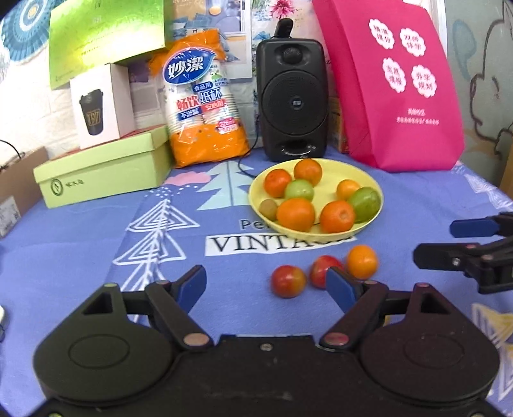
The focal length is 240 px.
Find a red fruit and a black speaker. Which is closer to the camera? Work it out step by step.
Red fruit: pixel (317, 265), depth ≈ 20.5 cm
Black speaker: pixel (291, 67), depth ≈ 35.5 cm
Comparison: 20.5 < 35.5
Closer: red fruit
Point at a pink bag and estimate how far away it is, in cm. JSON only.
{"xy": [396, 90], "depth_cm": 35.9}
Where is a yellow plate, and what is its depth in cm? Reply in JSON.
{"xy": [335, 171], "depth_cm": 38.0}
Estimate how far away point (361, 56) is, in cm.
32.5
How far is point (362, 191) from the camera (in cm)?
27.7
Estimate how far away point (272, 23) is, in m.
0.399
